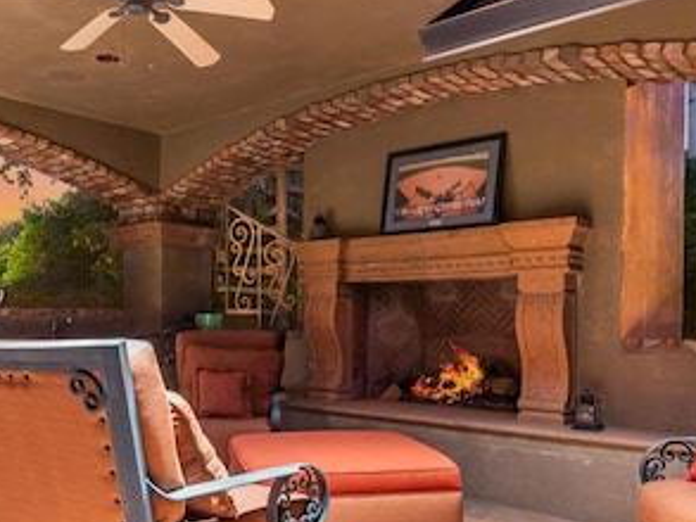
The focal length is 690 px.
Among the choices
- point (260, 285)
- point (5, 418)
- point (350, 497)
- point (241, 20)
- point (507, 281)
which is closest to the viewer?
point (5, 418)

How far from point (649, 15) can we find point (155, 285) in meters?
4.42

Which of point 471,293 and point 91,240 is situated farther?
point 91,240

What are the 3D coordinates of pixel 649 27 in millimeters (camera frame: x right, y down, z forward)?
(1588, -1228, 3984)

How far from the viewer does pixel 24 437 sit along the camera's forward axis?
6.48 ft

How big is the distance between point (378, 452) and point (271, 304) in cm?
344

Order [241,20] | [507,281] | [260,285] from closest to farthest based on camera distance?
1. [241,20]
2. [507,281]
3. [260,285]

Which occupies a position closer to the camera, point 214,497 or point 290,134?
point 214,497

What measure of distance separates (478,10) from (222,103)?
264 centimetres

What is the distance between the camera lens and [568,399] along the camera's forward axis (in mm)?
4354

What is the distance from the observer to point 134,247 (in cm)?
656

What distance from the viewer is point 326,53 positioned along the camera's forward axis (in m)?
4.61

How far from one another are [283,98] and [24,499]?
3997mm

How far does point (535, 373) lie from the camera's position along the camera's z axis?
445cm

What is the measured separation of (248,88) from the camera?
207 inches

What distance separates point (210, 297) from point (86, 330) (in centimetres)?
124

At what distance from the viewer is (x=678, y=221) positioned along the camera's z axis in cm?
462

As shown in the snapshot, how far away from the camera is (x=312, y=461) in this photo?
3.09m

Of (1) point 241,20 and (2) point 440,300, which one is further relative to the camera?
(2) point 440,300

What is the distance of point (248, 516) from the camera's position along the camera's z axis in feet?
7.15

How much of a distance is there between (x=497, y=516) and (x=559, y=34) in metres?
2.79

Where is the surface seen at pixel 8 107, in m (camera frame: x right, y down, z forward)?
(-2.65, -1.18, 5.25)

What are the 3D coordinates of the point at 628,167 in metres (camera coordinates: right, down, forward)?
(1.67, -0.55, 4.42)
